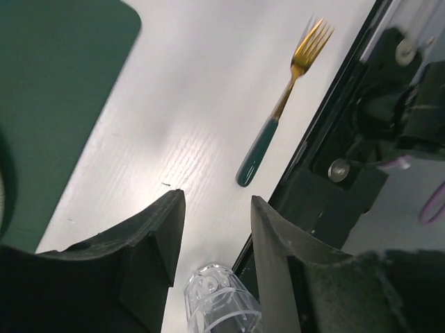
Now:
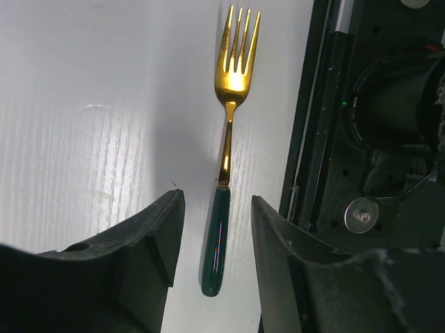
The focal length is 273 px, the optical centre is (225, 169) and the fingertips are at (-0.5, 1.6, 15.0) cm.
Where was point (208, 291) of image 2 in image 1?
[242, 183]
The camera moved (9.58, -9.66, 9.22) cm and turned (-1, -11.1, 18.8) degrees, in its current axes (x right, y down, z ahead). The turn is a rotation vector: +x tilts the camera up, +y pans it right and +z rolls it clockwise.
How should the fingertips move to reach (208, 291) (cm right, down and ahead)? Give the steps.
Same point in image 1: (242, 183)
Lens distortion: small
Corrected for the turn = (242, 183) rotated by (1, 11.1, -18.8) degrees = (298, 163)
Disparity in y = 163 − 291 = -128 px
Pixels from centre = 163 − 169 = -6 px
Depth = (focal length × move down − pixels from centre × move ahead) / disparity = (273 × (-9.66) − (-6) × 9.22) / (-128) = (-2637.18 − (-55.32)) / (-128) = -2581.86 / (-128) = 20.2 cm
Right of the camera ≈ -1.2 cm
Down from the camera ≈ 9.2 cm
From the fingertips = (right, down, depth) − fingertips = (-1.2, 9.2, 20.2) − (-0.5, 1.6, 15.0) = (-0.7, 7.6, 5.2) cm
If I closed now, would that point be between the fingertips? no
